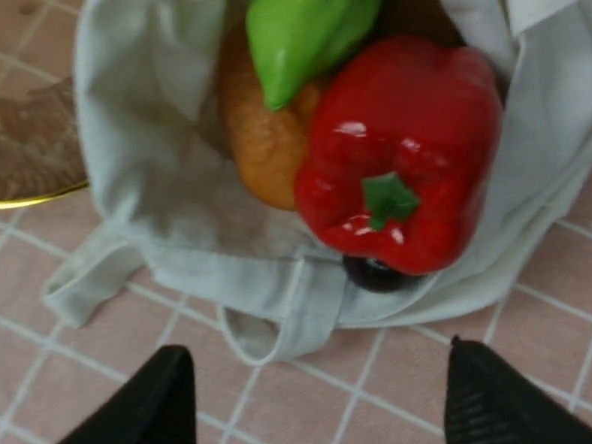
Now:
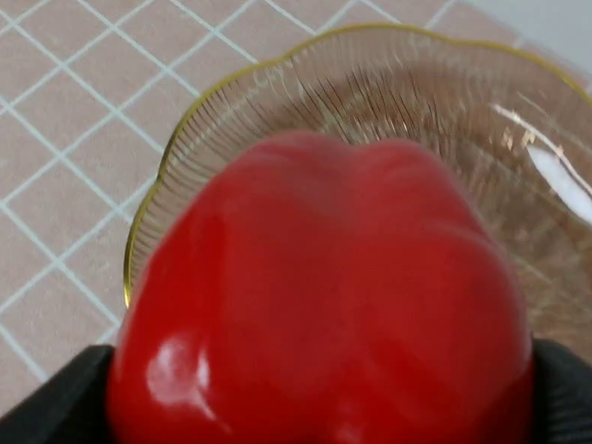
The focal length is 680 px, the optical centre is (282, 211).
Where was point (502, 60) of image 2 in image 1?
out of view
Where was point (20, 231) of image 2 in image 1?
out of view
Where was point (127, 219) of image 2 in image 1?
out of view
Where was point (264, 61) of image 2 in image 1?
out of view
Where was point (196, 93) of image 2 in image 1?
out of view
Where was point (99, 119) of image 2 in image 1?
out of view
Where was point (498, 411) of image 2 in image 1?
on the gripper
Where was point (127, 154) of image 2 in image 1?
out of view
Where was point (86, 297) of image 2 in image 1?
out of view
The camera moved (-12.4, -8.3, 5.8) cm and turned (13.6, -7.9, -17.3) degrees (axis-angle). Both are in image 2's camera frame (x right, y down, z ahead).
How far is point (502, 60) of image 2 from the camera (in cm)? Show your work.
Same point in image 1: out of view, so can't triangulate
Depth ≈ 35.5 cm
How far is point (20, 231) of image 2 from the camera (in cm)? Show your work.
Same point in image 1: out of view, so can't triangulate
Depth ≈ 30.6 cm
